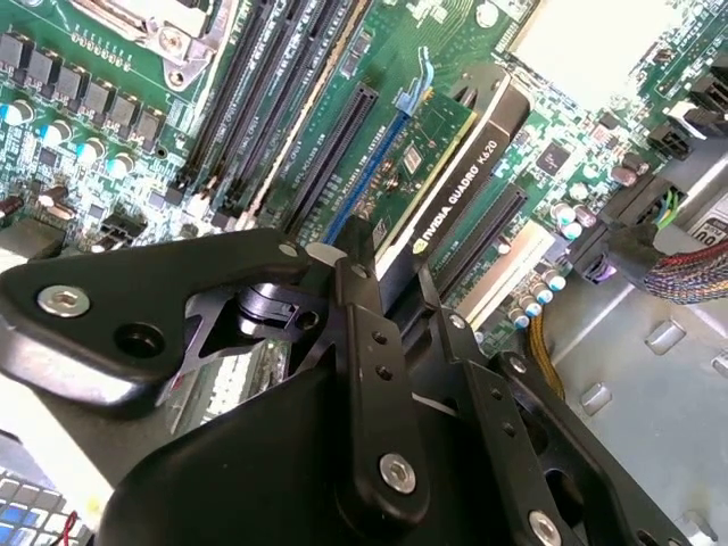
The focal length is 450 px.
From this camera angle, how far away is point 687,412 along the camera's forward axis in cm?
15.9

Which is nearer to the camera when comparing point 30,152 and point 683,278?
point 683,278

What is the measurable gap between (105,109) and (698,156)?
0.250m

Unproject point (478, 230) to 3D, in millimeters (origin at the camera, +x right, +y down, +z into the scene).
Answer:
(54, -20, 212)

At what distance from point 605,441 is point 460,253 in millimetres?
101

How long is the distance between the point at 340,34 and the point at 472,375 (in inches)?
5.55

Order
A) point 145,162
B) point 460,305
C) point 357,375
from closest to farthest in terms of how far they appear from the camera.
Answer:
point 357,375 < point 145,162 < point 460,305

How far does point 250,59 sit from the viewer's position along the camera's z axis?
6.90 inches

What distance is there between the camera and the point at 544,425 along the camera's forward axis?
0.103m

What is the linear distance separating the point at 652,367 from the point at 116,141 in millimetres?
239

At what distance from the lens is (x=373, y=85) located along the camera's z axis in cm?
18.3

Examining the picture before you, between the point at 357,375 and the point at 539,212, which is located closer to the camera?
the point at 357,375

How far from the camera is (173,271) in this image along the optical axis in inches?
3.25

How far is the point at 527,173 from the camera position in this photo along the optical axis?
0.204 meters

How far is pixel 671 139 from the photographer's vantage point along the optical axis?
0.625 feet

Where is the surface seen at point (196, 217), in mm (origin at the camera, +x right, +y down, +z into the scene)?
(-77, -25, 206)

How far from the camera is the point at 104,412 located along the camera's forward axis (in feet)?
0.204
